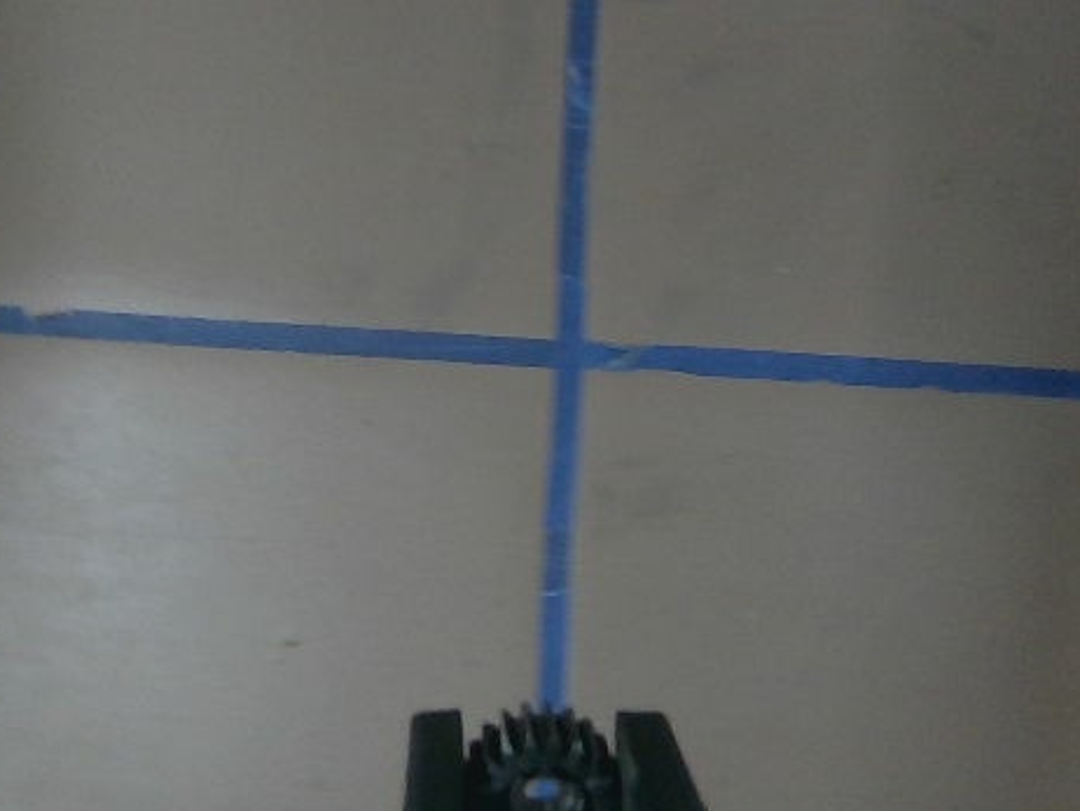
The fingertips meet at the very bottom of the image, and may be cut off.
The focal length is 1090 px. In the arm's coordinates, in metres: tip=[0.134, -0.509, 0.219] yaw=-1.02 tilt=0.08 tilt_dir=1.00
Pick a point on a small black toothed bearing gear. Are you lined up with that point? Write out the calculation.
Small black toothed bearing gear: at (538, 765)
Spot straight below the gripper: (517, 529)
Offset right in the image ~ 0.000 m
Offset up in the image ~ 0.010 m, ignoring height (the point only appears below the landing spot because of the viewpoint)
Image right, in the arm's axes = (cos(yaw), sin(yaw)) = (cos(-1.02), sin(-1.02)) = (0.523, -0.852)
Image up, in the arm's axes = (-sin(yaw), cos(yaw)) = (0.852, 0.523)
Move = offset right * image right + offset up * image up = 0.000 * (0.523, -0.852) + 0.010 * (0.852, 0.523) = (0.009, 0.005) m
New position = tip + move = (0.134, -0.509) + (0.009, 0.005) = (0.143, -0.504) m
Length of the move = sqrt(0.009**2 + 0.005**2) = 0.010 m
Lined up (within 0.02 m)? 0.010 < 0.02, so yes
